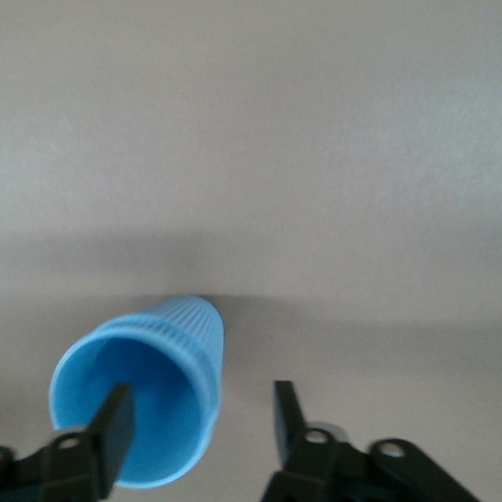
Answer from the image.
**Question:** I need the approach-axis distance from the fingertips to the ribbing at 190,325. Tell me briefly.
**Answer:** To be level with the ribbing at 190,325, the gripper must still advance 73 millimeters.

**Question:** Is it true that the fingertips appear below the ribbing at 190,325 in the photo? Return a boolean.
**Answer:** True.

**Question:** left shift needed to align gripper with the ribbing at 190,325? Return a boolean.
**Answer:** true

